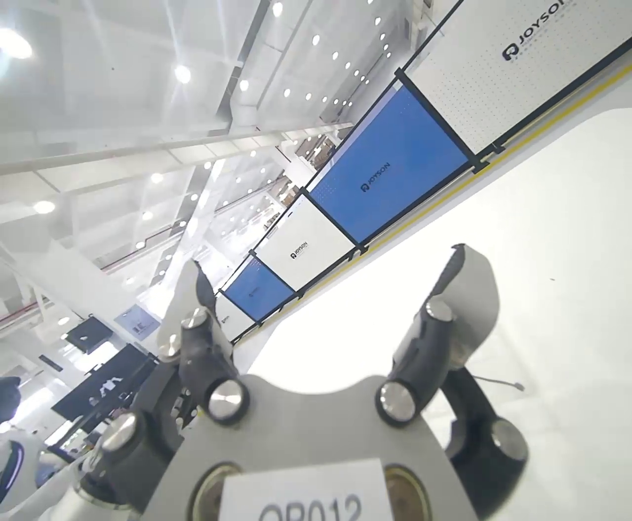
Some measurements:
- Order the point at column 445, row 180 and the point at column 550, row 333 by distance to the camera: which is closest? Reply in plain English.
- In the depth comparison of the point at column 445, row 180 and the point at column 550, row 333, the closer one is the point at column 550, row 333.
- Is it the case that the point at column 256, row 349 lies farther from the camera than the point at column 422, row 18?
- No
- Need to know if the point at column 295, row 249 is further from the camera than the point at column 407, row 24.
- No
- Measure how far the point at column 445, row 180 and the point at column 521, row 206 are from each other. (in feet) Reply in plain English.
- The Euclidean distance from the point at column 445, row 180 to the point at column 521, row 206 measures 6.7 feet.
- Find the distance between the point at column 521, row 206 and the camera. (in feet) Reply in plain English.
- Relative to the camera, the point at column 521, row 206 sits at a depth of 1.0 feet.
